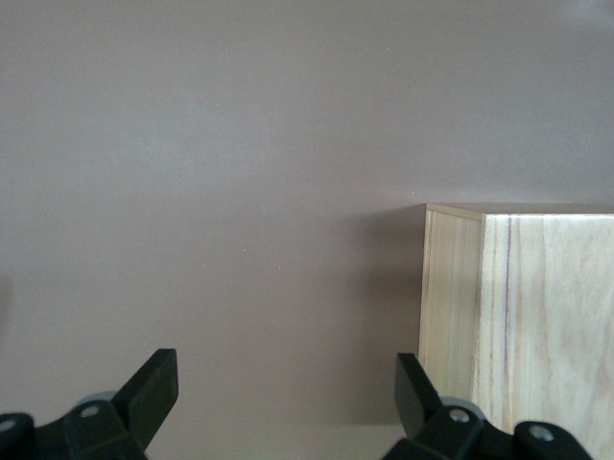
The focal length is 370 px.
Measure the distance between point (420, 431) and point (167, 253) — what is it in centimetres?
58.9

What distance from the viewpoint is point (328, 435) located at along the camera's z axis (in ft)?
2.234

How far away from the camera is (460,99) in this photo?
1.998 feet

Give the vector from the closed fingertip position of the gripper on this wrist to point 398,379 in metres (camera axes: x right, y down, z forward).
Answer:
(0.052, 0.006, 0.009)

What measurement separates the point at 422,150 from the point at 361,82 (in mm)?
151

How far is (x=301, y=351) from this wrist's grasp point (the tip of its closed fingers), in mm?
516

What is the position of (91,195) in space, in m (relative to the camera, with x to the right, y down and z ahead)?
(-0.367, -0.064, 0.621)

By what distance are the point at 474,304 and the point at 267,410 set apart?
1.407 feet

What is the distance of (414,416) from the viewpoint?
122 mm

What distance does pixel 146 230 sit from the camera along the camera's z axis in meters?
0.629

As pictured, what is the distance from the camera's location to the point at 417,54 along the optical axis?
59.9cm

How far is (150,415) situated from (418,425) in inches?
3.69

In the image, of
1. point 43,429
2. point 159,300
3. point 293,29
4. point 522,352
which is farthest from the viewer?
point 159,300

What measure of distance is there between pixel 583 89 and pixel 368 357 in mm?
580

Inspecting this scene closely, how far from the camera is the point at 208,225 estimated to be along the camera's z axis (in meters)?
0.630

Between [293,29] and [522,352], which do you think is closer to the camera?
[522,352]

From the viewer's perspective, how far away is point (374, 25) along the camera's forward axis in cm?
59.3

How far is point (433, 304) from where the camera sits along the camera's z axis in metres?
0.600

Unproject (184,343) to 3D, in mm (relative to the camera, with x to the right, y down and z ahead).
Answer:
(-221, 194, 655)

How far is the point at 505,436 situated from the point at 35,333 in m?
0.774

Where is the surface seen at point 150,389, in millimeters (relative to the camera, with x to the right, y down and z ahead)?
(-55, 54, 128)

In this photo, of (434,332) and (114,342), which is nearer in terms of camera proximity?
(434,332)

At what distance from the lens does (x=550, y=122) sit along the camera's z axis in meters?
0.616

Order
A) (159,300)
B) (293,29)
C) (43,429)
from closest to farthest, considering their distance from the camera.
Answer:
(43,429) < (293,29) < (159,300)

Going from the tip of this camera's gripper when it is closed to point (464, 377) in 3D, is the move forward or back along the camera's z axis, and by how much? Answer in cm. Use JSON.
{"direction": "forward", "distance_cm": 30.9}

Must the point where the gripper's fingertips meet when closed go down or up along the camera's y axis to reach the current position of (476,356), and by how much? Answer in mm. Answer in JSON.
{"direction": "down", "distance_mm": 85}

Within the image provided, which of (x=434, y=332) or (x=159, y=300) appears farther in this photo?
(x=159, y=300)
